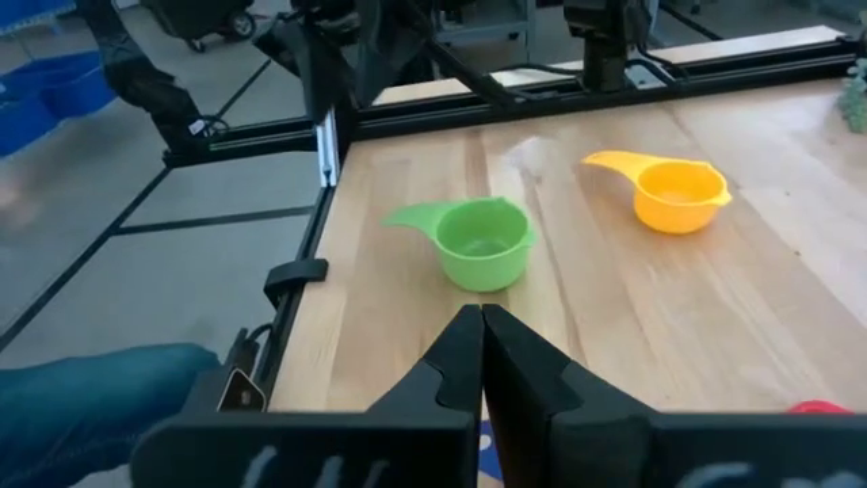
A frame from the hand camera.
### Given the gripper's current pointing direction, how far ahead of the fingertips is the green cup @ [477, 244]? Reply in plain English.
In the gripper's forward direction, the gap from the tips to the green cup @ [477, 244] measures 26.6 centimeters.

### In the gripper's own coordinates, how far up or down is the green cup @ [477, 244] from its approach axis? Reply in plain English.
In the gripper's frame, the vertical correction needed to align with the green cup @ [477, 244] is 7.9 centimeters down.

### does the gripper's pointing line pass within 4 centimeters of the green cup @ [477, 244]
No.

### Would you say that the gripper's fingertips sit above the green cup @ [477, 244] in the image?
No.

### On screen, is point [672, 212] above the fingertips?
Yes.

